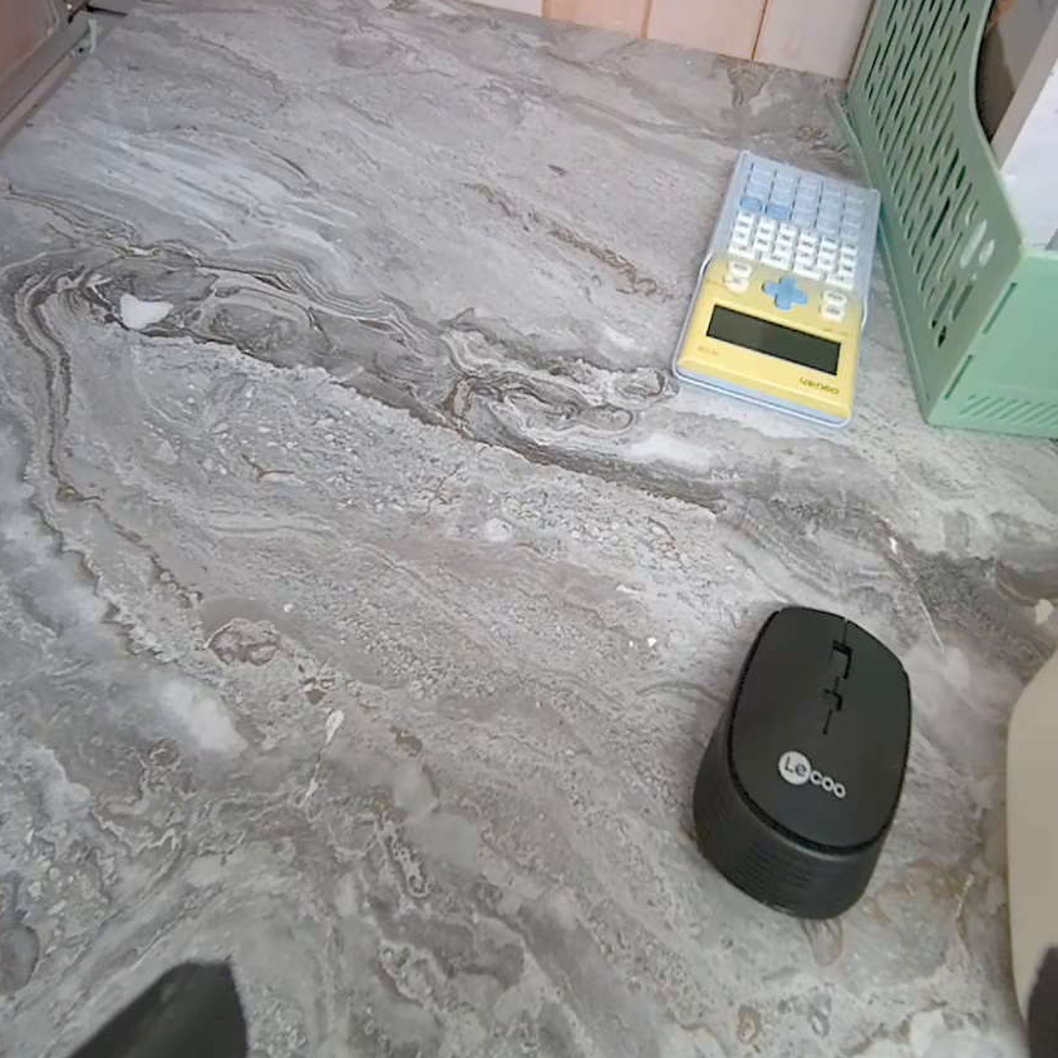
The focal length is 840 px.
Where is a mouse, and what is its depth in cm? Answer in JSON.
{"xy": [802, 768], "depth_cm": 24.4}
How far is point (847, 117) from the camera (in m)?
0.513
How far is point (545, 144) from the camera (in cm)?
45.3
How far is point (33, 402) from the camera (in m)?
0.314
